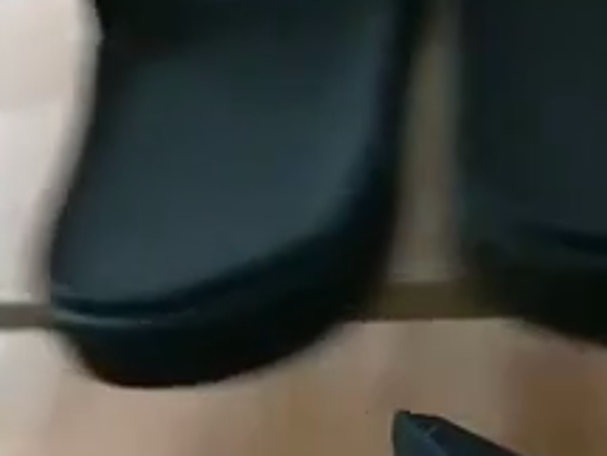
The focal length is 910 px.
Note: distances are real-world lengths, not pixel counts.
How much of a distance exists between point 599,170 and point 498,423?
0.186 metres

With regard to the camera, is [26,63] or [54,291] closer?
[54,291]

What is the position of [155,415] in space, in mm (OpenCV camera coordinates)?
(-65, 82, 393)

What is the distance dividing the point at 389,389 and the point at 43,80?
0.181 m

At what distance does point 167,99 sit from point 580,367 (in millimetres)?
191

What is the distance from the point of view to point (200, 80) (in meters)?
0.271

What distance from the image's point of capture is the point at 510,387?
1.192 feet

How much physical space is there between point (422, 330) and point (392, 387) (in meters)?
0.031

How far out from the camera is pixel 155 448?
1.239 feet

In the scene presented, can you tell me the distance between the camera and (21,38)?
0.363 meters

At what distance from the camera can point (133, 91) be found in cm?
27.9

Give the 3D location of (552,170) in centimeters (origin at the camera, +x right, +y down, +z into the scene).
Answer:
(4.6, -1.1, 19.1)

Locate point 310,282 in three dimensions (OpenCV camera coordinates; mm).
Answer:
(1, 13, 215)

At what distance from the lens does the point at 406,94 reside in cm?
25.2

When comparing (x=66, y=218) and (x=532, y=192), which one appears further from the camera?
(x=66, y=218)

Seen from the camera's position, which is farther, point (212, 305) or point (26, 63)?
point (26, 63)

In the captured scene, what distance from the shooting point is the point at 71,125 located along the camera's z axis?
0.300 m

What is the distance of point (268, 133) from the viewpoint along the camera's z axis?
24.6 centimetres

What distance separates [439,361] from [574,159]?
20.1 centimetres

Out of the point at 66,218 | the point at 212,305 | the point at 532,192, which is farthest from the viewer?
the point at 66,218

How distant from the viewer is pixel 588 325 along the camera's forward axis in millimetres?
182

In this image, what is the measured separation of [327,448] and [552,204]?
0.658 ft

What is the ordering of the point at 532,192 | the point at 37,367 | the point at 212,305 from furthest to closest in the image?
the point at 37,367 > the point at 212,305 > the point at 532,192
